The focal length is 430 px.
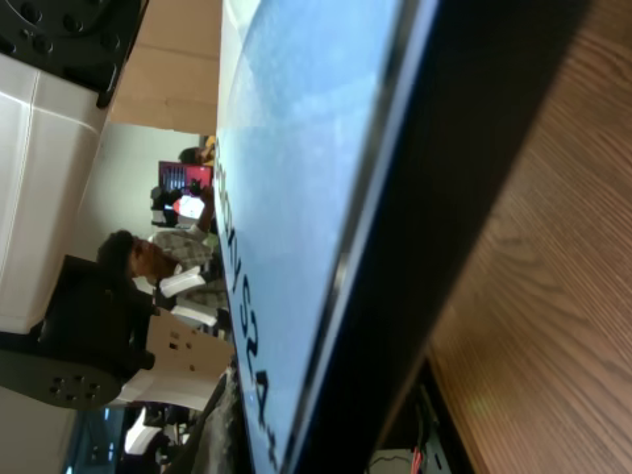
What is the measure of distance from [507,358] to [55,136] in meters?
0.409

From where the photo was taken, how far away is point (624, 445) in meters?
0.309

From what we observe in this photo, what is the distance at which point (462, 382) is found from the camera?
0.473 m

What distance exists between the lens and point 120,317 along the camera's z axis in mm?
295

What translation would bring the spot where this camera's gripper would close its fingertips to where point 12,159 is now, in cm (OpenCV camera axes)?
(-13.7, -7.2, 9.7)

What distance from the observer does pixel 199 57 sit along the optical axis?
28.42 inches

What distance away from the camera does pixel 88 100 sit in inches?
7.03

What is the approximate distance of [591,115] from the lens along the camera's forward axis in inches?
13.79

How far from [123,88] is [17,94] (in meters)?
0.626

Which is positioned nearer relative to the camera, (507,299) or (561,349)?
(561,349)

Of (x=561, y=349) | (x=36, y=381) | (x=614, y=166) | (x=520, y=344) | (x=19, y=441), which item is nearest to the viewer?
(x=36, y=381)

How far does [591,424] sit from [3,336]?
0.410 m

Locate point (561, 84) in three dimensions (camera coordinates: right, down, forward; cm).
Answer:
(20.6, -12.9, 37.9)

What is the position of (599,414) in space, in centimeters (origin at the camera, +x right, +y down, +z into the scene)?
(20.3, 12.7, 32.6)

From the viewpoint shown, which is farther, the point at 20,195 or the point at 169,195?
the point at 169,195

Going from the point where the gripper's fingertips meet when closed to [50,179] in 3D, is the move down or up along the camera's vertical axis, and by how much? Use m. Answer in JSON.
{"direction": "up", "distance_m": 0.063}

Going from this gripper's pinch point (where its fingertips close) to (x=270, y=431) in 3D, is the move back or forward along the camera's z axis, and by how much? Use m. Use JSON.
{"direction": "back", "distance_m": 0.043}

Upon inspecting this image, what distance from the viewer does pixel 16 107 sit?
0.580 feet

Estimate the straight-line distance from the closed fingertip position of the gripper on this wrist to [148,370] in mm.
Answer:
237

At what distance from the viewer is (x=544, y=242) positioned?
385mm

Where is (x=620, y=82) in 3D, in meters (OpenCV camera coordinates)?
(0.220, -0.113, 0.331)

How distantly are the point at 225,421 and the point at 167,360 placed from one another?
26.9 centimetres

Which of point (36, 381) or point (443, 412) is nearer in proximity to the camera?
point (36, 381)

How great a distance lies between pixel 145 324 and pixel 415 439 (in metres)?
0.326

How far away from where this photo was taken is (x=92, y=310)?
283mm

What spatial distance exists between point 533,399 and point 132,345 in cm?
33.5

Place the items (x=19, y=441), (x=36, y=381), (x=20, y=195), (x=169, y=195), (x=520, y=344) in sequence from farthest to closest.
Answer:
1. (x=19, y=441)
2. (x=169, y=195)
3. (x=520, y=344)
4. (x=36, y=381)
5. (x=20, y=195)
